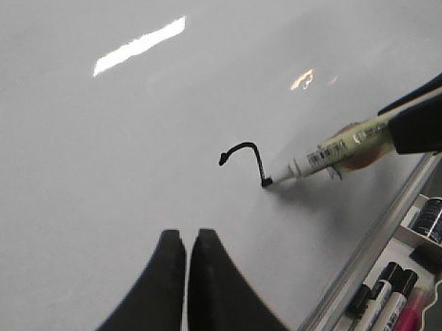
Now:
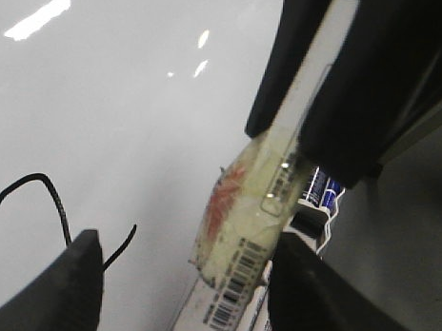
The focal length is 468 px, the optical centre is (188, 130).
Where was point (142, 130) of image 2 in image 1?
[318, 129]
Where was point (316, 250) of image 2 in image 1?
[434, 284]
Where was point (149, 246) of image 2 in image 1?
[314, 222]
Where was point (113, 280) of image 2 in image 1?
[289, 238]
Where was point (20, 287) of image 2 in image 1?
[233, 221]
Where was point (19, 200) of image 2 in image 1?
[239, 158]
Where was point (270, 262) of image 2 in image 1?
on the gripper
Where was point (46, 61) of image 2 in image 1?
[263, 62]
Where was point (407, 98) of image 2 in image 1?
moved
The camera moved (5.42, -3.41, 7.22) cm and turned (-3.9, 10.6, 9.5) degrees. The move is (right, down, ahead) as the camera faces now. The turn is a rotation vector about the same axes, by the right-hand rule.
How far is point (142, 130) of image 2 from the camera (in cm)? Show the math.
Match in image 1: (318, 129)
Lens distortion: small
With the camera's turn undone = (318, 129) rotated by (3.9, -10.6, -9.5) degrees = (225, 84)
Disparity in x = 225 - 142 = 83 px
Pixels from centre = 225 - 188 = 37 px
Depth = (focal length * move right - pixels from centre * move ahead) / disparity = (468 * 5.42 - 37 * 7.22) / 83 = (2536.56 - 267.14) / 83 = 2269.42 / 83 = 27.3 cm
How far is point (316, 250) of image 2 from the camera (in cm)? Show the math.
Match in image 1: (434, 284)
Lens distortion: small
With the camera's turn undone = (434, 284) rotated by (3.9, -10.6, -9.5) degrees = (346, 207)
Disparity in y = 207 - 250 = -43 px
Pixels from centre = 207 - 130 = 77 px
Depth = (focal length * move down - pixels from centre * move ahead) / disparity = (468 * (-3.41) - 77 * 7.22) / (-43) = (-1595.88 - 555.94) / (-43) = -2151.82 / (-43) = 50.0 cm
